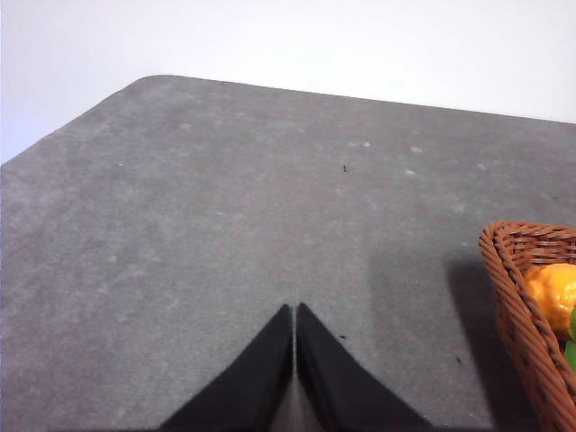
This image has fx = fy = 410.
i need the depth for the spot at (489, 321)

29.8 centimetres

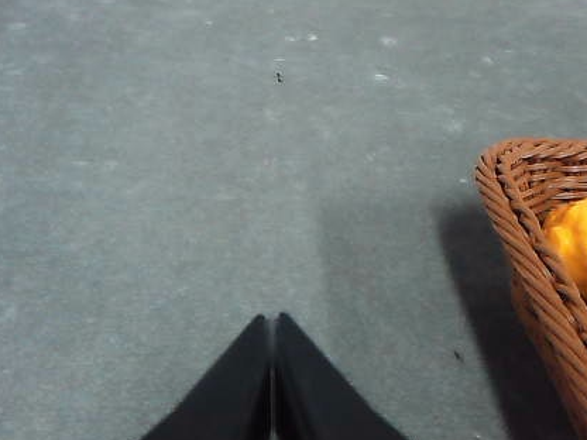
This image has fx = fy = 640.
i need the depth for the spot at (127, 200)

34.5 centimetres

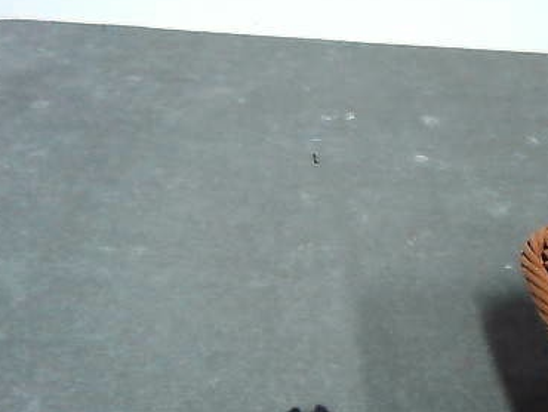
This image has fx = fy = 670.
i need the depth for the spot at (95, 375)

29.4 centimetres

